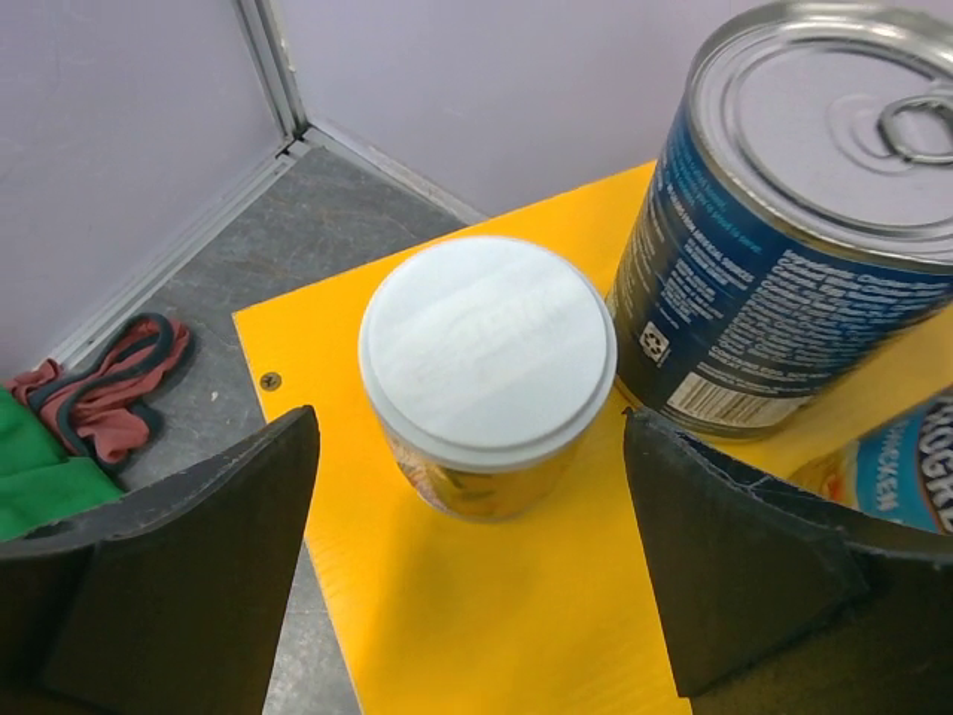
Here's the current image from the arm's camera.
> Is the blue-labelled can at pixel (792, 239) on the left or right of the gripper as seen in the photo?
That's right.
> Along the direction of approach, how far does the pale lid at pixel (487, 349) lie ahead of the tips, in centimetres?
Estimated 1.3 cm.
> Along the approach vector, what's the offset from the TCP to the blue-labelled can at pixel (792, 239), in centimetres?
1.3 cm ahead.
